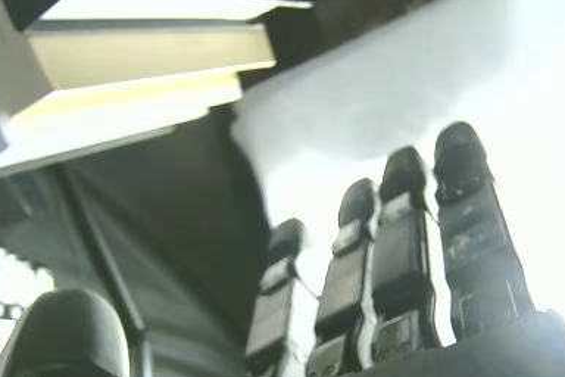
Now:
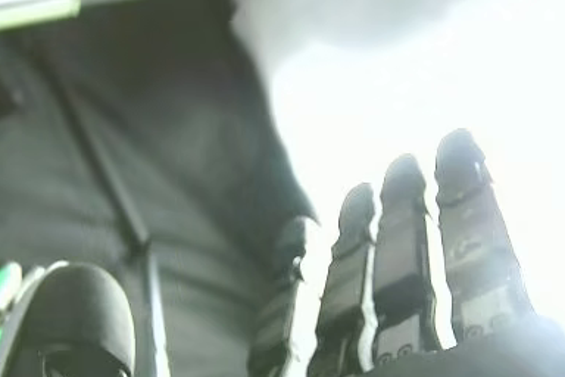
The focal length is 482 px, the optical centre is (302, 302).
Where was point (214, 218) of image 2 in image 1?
[208, 305]
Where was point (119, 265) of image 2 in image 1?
hidden
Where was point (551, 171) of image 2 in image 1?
[526, 267]
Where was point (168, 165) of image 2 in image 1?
[166, 256]
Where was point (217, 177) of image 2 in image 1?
[212, 266]
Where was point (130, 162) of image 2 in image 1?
[129, 254]
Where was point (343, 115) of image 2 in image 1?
[332, 214]
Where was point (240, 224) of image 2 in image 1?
[233, 310]
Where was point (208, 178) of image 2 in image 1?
[203, 268]
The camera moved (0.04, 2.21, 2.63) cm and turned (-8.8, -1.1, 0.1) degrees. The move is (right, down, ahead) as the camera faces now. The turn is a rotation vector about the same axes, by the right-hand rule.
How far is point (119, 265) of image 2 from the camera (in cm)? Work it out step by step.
Same point in image 1: hidden, so can't triangulate
Estimated depth ≈ 92.3 cm
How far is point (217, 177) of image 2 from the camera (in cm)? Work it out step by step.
Same point in image 1: (212, 266)
Lens distortion: small
Corrected for the turn = (212, 266) rotated by (8.8, 1.1, -0.1) degrees = (219, 190)
Disparity in y = 190 - 177 = 13 px
Pixels from centre = 190 - 302 = -112 px
Depth = (focal length * move down - pixels from centre * move ahead) / disparity = (482 * 2.21 - (-112) * 2.63) / 13 = (1065.22 - (-294.56)) / 13 = 1359.78 / 13 = 104.6 cm
